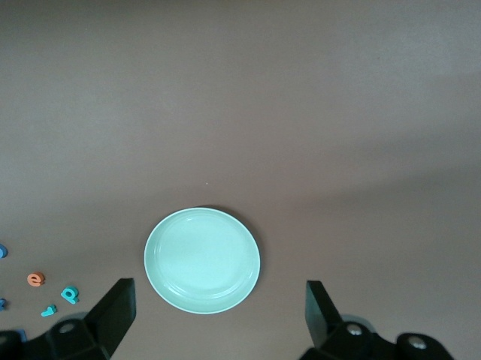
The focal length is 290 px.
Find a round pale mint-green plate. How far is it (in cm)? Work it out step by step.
Position in the image: (203, 259)
Edges: (144, 261), (259, 261)
Size in the image = 259 - 144 = 115 px
Physical size: about 19.8 cm
Distance from the camera = focal length * physical size / size in the image = 290 * 19.8 / 115 = 49.9 cm
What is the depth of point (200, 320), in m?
0.547
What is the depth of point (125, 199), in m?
0.501
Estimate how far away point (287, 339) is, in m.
0.546
